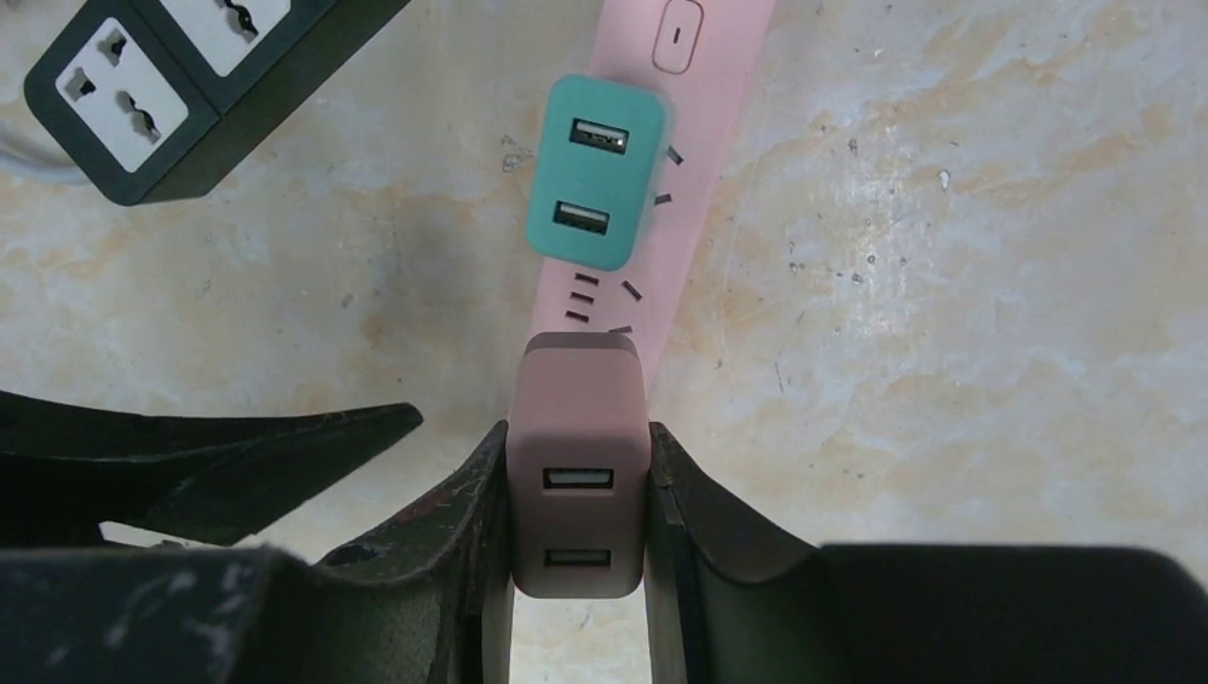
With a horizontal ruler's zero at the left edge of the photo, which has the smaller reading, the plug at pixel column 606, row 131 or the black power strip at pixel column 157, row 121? The black power strip.
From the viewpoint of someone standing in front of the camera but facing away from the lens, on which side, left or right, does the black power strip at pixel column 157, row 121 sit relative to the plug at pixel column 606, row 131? Left.
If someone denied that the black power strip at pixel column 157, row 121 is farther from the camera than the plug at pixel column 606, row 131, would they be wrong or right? Wrong.
